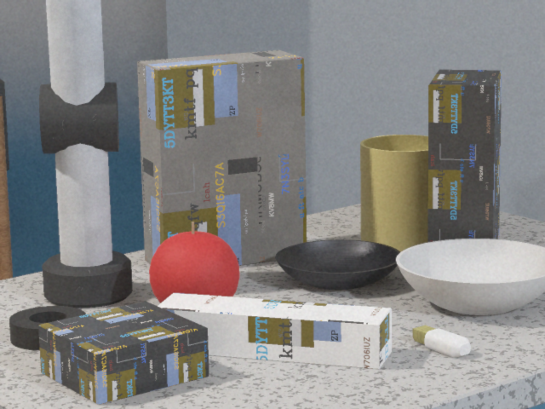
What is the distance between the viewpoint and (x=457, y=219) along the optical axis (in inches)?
59.65

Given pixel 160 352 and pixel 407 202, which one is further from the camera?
pixel 407 202

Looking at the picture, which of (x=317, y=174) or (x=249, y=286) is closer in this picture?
(x=249, y=286)

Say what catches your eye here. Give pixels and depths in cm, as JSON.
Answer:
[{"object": "bowl", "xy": [338, 262], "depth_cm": 155.9}, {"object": "mug", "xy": [394, 190], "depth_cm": 159.5}]

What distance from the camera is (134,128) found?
362.0 cm

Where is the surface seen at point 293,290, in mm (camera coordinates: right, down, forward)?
(19, 80, 1497)

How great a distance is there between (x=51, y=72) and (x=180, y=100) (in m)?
0.144

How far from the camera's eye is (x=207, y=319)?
51.65 inches

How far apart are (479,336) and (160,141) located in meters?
0.367

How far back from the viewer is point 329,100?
189.52 inches

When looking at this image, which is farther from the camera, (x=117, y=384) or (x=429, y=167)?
(x=429, y=167)

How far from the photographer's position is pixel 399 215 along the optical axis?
62.99 inches

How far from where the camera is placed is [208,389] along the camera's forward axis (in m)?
1.241

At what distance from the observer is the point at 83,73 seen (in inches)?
55.68

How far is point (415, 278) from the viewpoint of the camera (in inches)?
54.99

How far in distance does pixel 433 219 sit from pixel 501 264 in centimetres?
7.9

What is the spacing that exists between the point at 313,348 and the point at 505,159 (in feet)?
11.382

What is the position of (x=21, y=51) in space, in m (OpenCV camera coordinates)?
(-0.531, -0.324, 3.407)
